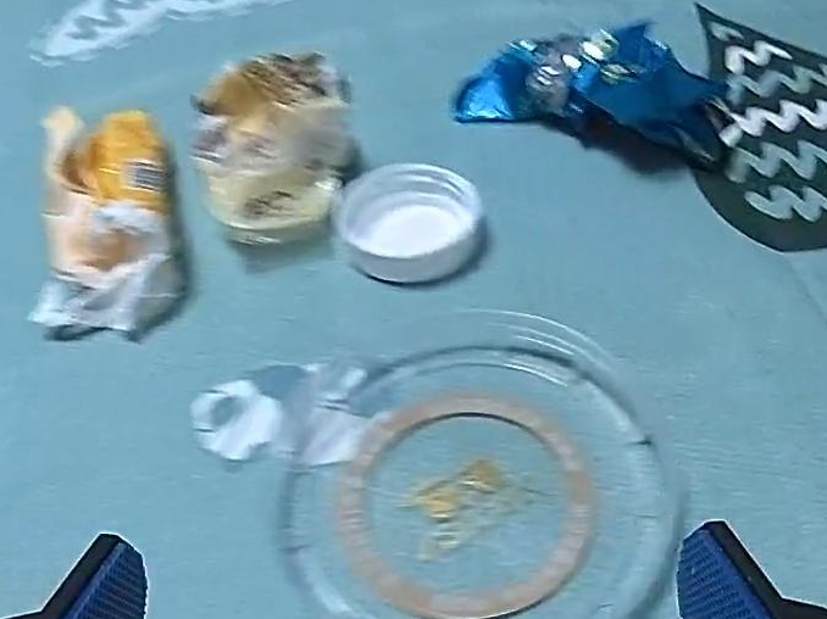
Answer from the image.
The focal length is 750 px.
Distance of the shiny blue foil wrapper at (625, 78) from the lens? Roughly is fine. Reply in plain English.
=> The distance from the camera to the shiny blue foil wrapper at (625, 78) is 8 inches.
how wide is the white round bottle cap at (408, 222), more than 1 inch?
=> yes
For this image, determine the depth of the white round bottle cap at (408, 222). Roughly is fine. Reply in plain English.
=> From where the picture was taken, the white round bottle cap at (408, 222) is about 9 inches away.
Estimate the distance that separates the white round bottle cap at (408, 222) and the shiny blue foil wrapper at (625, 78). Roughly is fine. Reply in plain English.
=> A string stretched from the white round bottle cap at (408, 222) to the shiny blue foil wrapper at (625, 78) would measure 3 inches.
